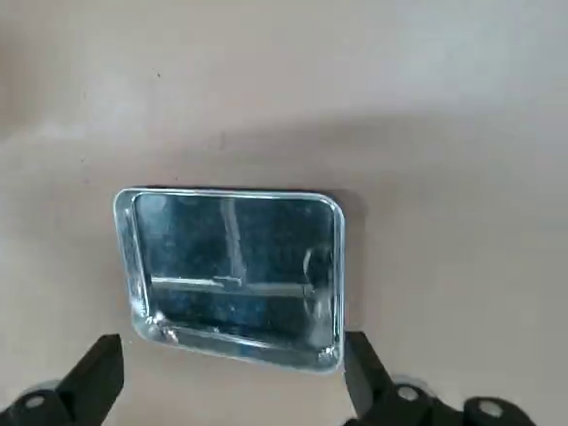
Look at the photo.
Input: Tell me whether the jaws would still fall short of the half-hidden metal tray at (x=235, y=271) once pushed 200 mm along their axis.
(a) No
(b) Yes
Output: b
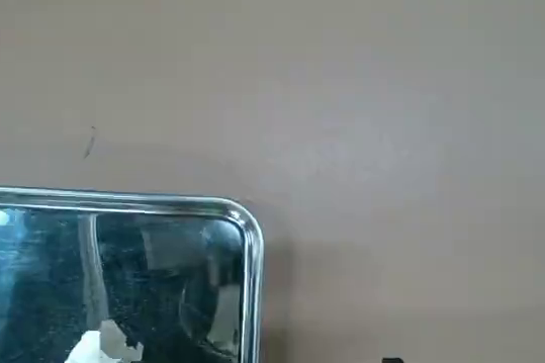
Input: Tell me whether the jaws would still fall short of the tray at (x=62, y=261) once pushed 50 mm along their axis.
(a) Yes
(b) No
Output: a
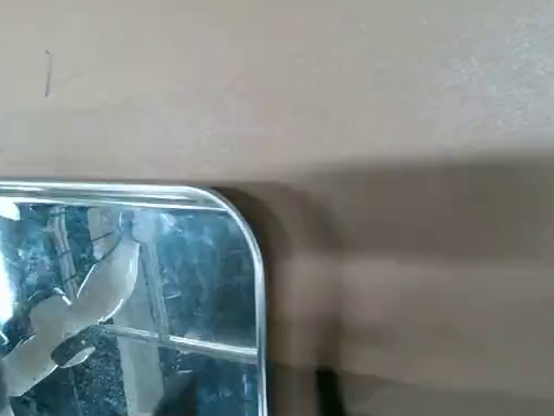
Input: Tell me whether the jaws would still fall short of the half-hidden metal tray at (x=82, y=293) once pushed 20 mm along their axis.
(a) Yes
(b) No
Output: a
